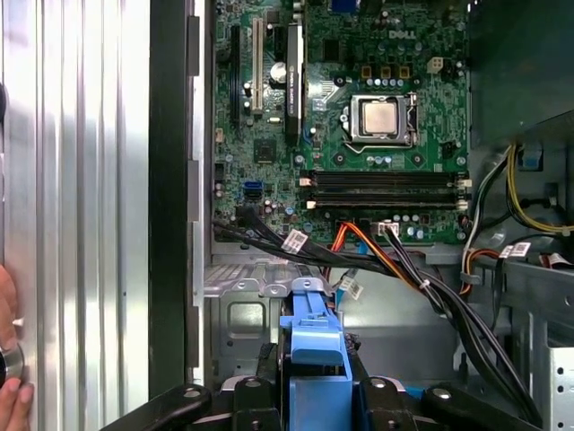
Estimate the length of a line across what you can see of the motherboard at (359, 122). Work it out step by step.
True size: about 24.3 cm
Endpoints: (214, 122), (466, 122)
Size in the image = 466 - 214 = 252 px
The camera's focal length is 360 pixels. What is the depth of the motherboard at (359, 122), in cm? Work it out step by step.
Depth = focal length * true size / size in the image = 360 * 24.3 / 252 = 34.7 cm
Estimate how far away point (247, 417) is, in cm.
8.9
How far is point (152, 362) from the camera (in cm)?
17.7
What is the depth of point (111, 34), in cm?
35.2
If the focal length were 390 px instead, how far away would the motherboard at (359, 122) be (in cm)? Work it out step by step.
Depth = focal length * true size / size in the image = 390 * 24.3 / 252 = 37.6 cm
